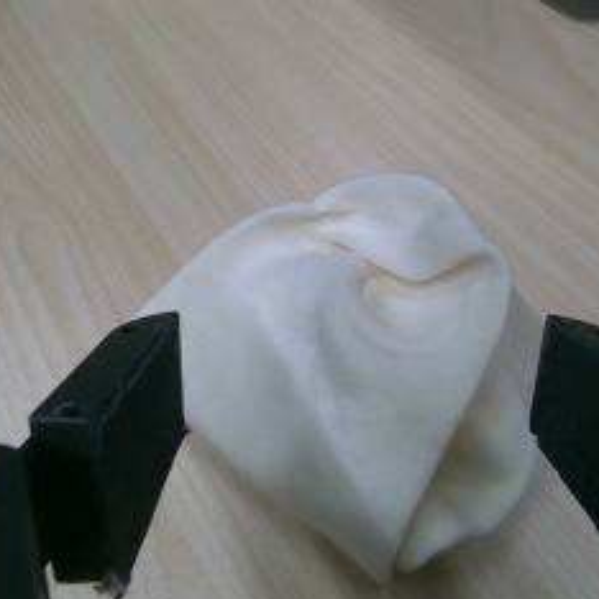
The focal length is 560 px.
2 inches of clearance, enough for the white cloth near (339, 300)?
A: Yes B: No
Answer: B: No
